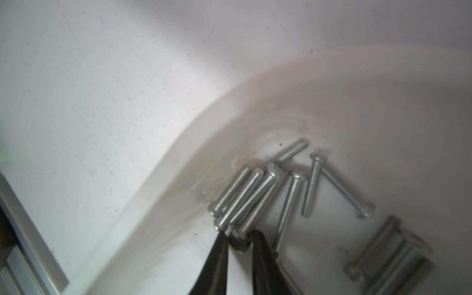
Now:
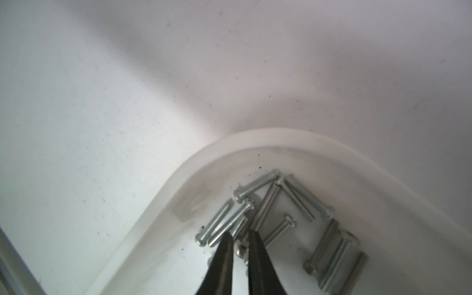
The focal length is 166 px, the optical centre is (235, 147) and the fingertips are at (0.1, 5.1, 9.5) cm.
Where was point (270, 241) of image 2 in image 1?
[301, 235]
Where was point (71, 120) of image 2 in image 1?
[77, 83]
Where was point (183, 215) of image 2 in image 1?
[198, 194]
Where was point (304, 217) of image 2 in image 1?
[348, 209]
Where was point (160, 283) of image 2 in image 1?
[170, 268]
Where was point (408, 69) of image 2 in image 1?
out of view
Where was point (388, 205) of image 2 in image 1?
out of view
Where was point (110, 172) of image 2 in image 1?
[117, 142]
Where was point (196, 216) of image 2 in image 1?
[214, 197]
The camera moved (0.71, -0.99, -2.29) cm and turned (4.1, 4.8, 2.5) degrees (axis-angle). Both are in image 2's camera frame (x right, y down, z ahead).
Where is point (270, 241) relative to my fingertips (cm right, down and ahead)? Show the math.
In image 1: (301, 235)
Lens distortion: small
With the camera's turn undone = (301, 235) rotated by (-4.1, -4.8, -2.5) degrees = (292, 245)
Parallax in x = 292 − 270 = 22 px
Pixels from centre = 292 − 235 = 57 px
Depth = (focal length × move right − pixels from centre × move ahead) / parallax = (166 × 0.71 − 57 × (-2.29)) / 22 = (117.86 − (-130.53)) / 22 = 248.39 / 22 = 11.3 cm
Right of the camera ≈ 2.4 cm
Down from the camera ≈ 6.0 cm
Offset = (right, down, depth) − fingertips = (2.4, 6.0, 11.3) − (0.1, 5.1, 9.5) = (2.3, 0.9, 1.8) cm
Is that point where the fingertips would close? maybe
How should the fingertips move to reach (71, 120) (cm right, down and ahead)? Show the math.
In image 1: (77, 83)
Lens distortion: small
With the camera's turn undone = (77, 83) rotated by (-4.1, -4.8, -2.5) degrees = (50, 99)
Parallax in x = 50 − 71 = -21 px
Pixels from centre = 50 − 235 = -185 px
Depth = (focal length × move right − pixels from centre × move ahead) / parallax = (166 × 0.71 − (-185) × (-2.29)) / (-21) = (117.86 − 423.65) / (-21) = -305.79 / (-21) = 14.6 cm
Right of the camera ≈ -14.5 cm
Down from the camera ≈ -2.2 cm
Offset = (right, down, depth) − fingertips = (-14.5, -2.2, 14.6) − (0.1, 5.1, 9.5) = (-14.6, -7.3, 5.1) cm
Is that point where the fingertips would close? no
